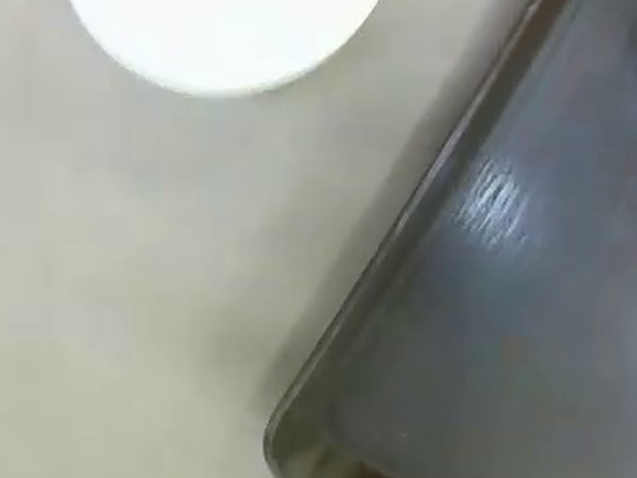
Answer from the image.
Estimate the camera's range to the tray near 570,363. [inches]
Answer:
11.9 inches
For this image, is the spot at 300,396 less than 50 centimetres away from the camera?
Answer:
Yes
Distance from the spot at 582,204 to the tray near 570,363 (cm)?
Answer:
7.3 centimetres
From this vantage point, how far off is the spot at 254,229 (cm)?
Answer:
29.2 centimetres
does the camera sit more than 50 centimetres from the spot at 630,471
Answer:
No
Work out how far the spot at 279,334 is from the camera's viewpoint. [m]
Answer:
0.303 metres
